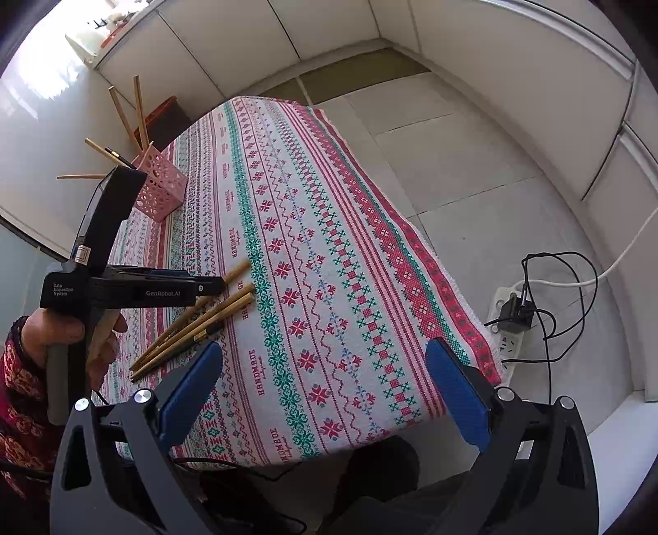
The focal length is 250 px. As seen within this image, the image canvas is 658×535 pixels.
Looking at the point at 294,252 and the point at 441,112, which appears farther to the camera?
the point at 441,112

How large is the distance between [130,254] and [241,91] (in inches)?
40.33

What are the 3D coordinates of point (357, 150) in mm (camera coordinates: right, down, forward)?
(86, -325, 621)

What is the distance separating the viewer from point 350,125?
67.6 cm

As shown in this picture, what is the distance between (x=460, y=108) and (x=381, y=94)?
0.912 ft

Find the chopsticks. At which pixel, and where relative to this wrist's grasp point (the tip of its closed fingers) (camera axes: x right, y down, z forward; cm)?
[193, 324], offset (-14.2, 1.9, 11.1)

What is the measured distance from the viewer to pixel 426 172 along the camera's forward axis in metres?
0.52

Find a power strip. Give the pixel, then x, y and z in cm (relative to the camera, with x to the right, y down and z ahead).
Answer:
(506, 344), at (29.3, 11.6, 31.9)

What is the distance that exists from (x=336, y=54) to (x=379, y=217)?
3.873 feet

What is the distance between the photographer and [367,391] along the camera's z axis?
0.17 m

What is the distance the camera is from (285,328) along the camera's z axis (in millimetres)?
207

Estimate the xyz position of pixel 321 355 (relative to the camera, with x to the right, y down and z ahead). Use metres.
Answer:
(-0.003, 0.064, 0.188)

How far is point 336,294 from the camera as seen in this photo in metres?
0.20

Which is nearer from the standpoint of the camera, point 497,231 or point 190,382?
point 190,382

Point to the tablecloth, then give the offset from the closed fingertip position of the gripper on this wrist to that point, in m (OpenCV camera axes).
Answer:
[329,246], offset (0.003, -0.059, 0.092)

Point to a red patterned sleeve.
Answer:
[20,390]

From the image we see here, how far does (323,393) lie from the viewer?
0.578 feet

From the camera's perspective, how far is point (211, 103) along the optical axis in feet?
3.12

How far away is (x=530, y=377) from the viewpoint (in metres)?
0.29

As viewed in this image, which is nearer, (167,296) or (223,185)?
(167,296)

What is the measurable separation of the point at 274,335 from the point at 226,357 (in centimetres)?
5.7
